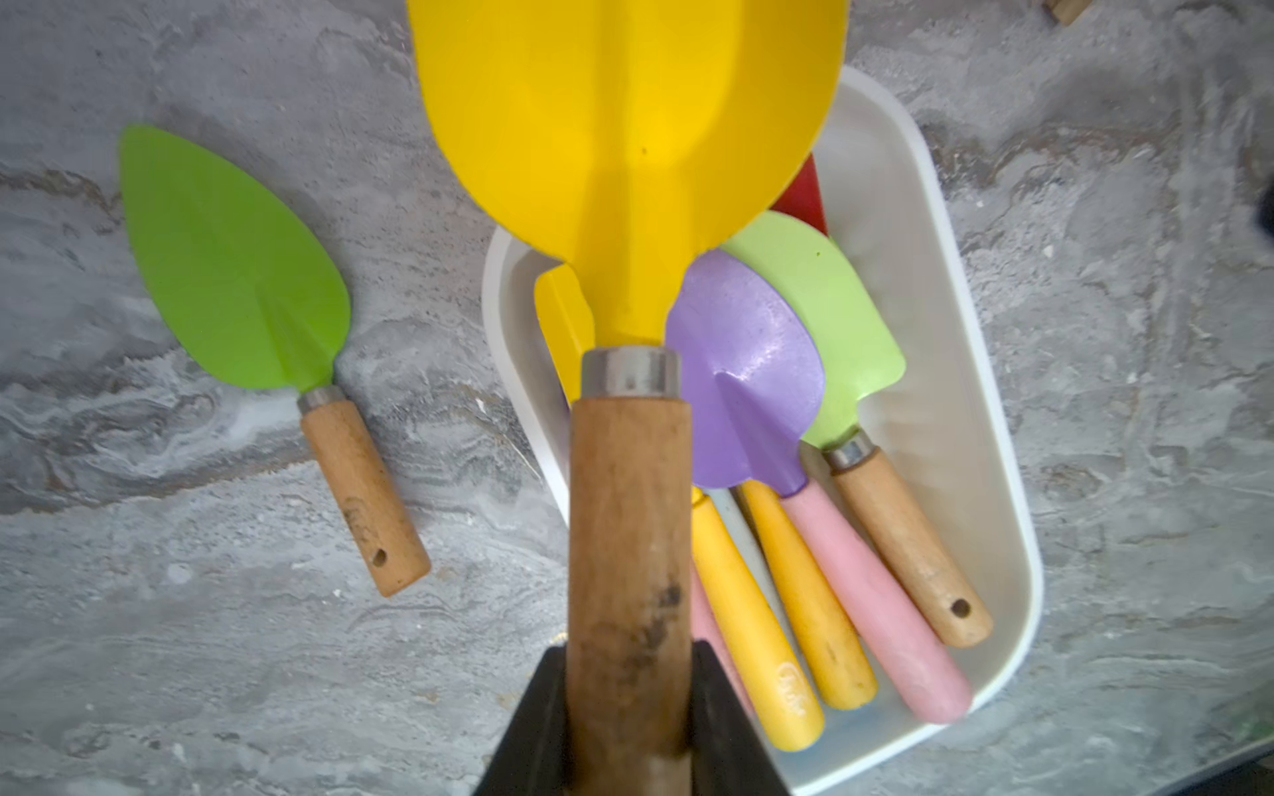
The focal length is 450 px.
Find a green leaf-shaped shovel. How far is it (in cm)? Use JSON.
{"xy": [245, 286], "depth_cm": 18.5}
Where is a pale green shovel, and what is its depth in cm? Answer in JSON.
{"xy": [789, 253], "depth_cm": 16.7}
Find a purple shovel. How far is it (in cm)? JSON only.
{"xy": [736, 333], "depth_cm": 16.6}
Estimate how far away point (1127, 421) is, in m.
0.247
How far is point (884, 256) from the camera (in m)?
0.169
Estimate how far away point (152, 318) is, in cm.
19.3
